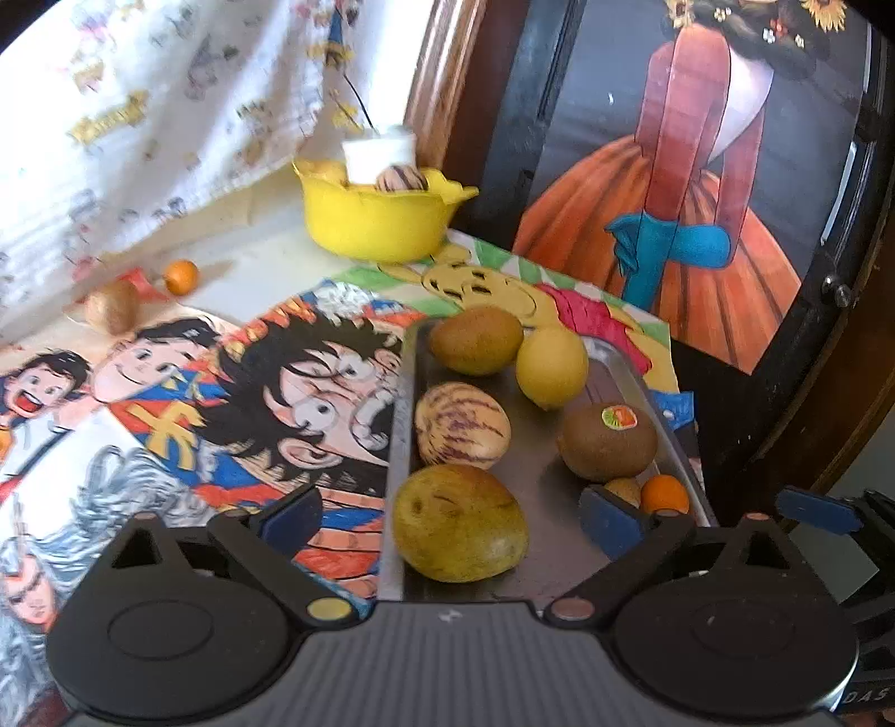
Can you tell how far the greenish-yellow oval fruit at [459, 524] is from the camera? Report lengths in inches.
6.0 inches
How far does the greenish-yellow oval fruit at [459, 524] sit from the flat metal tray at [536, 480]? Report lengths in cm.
11.0 centimeters
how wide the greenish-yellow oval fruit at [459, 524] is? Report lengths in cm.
5.6 centimeters
